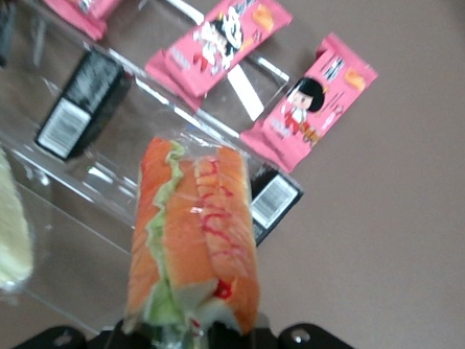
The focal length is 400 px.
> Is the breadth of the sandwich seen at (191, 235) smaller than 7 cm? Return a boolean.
True
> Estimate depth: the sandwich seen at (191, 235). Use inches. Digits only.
4.9
